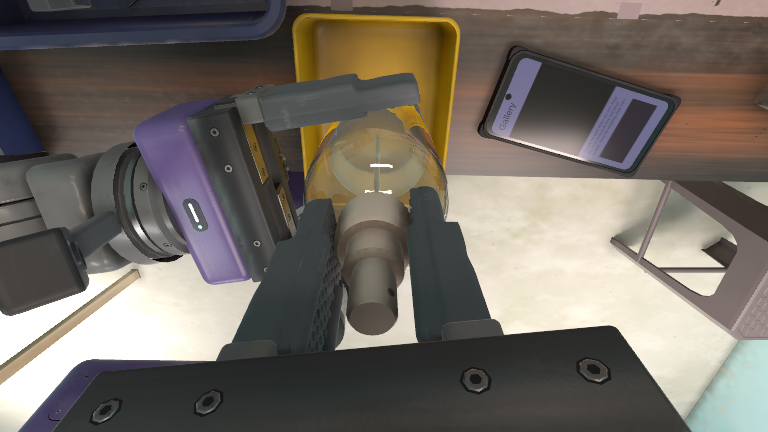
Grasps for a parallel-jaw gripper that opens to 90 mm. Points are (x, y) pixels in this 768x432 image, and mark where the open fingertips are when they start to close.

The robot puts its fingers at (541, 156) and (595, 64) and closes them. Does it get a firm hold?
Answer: Yes

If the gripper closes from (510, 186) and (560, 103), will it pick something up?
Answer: No

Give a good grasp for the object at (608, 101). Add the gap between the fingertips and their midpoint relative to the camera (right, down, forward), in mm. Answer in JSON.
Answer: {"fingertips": [[551, 159], [600, 65]], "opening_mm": 90, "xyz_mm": [179, -95, 350]}

